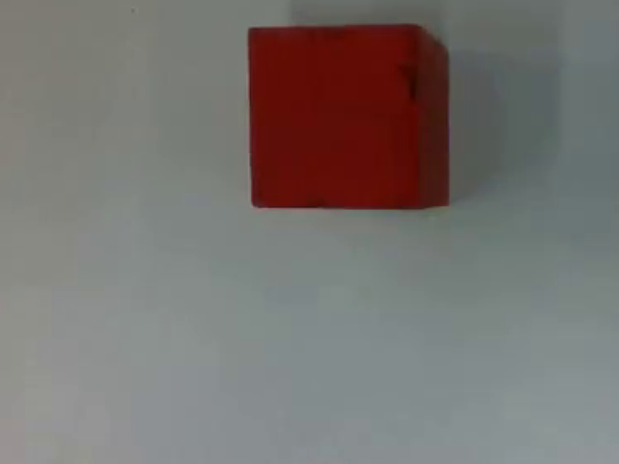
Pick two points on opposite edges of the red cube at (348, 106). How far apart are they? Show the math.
Real span ≈ 4.9 cm
Endpoints: (347, 26), (350, 209)
Span in the image = sqrt((350 - 347)^2 + (209 - 26)^2) = 183 px
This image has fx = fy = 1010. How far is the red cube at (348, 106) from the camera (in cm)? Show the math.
Distance from the camera = focal length * real span / span in the image = 1010 * 4.9 / 183 = 27.0 cm
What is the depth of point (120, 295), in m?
0.344
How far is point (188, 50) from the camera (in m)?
0.335
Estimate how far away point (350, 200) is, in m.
0.274
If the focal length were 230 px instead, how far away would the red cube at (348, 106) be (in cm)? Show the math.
Distance from the camera = focal length * real span / span in the image = 230 * 4.9 / 183 = 6.2 cm
